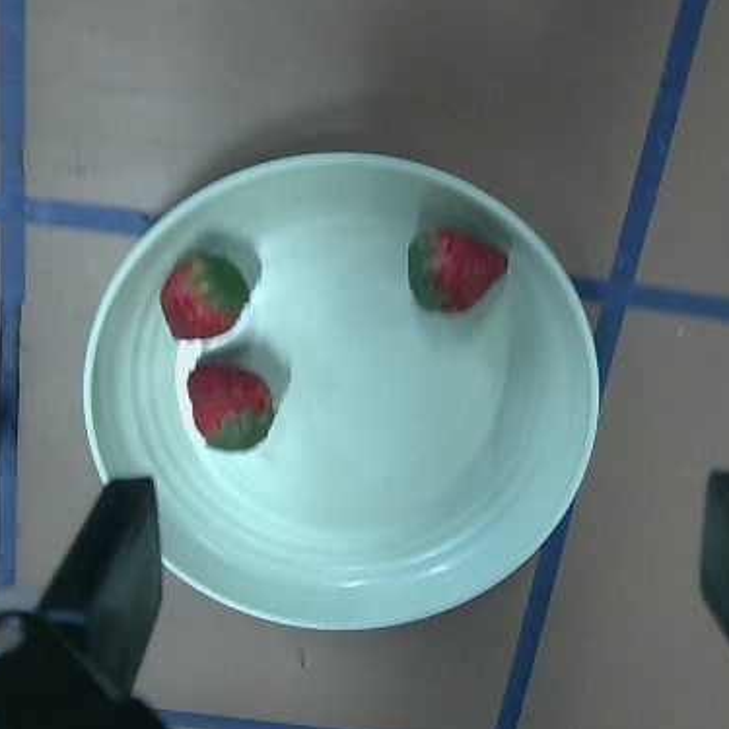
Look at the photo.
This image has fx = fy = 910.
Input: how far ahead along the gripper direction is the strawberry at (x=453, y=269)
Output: 17.3 cm
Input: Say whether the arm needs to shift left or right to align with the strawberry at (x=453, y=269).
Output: right
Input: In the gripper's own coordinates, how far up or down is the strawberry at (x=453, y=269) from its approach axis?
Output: up 0.4 cm
